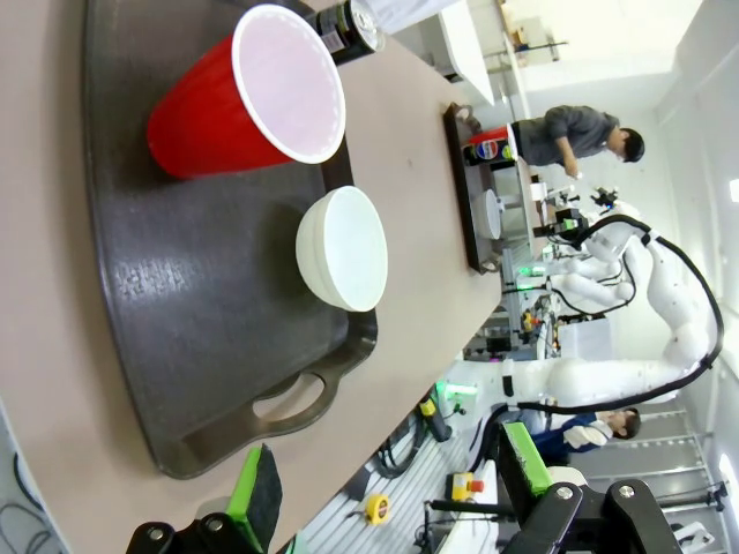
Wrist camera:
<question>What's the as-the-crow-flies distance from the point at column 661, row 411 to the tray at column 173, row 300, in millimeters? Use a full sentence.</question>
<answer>The straight-line distance between the point at column 661, row 411 and the tray at column 173, row 300 is 5188 mm.</answer>
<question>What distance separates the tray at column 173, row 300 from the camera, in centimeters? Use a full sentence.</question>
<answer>The tray at column 173, row 300 sits 25.5 cm from the camera.</answer>
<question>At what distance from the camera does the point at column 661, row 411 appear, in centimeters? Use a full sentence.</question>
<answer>The camera is separated from the point at column 661, row 411 by 382.3 cm.</answer>
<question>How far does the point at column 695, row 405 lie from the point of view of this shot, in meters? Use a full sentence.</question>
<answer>The distance from the camera to the point at column 695, row 405 is 3.560 m.</answer>
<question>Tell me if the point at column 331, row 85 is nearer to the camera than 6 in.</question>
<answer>No</answer>
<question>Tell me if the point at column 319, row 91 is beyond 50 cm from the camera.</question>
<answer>No</answer>
